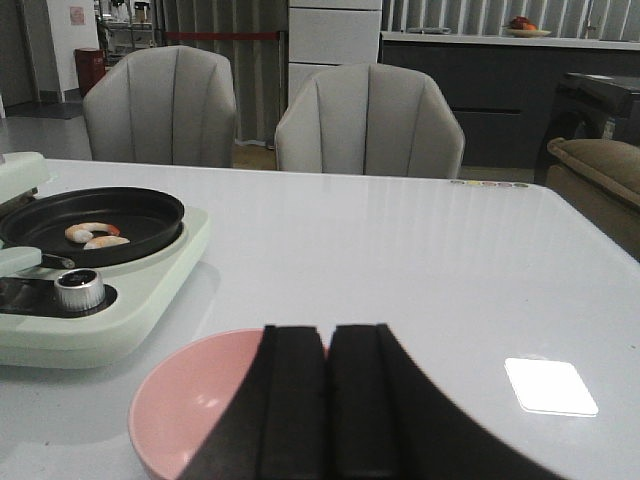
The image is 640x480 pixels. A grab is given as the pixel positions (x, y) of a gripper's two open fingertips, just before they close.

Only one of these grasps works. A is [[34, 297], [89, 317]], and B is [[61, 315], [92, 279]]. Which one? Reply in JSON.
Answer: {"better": "B", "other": "slips"}

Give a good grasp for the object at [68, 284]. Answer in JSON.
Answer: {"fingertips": [[37, 304], [119, 289]]}

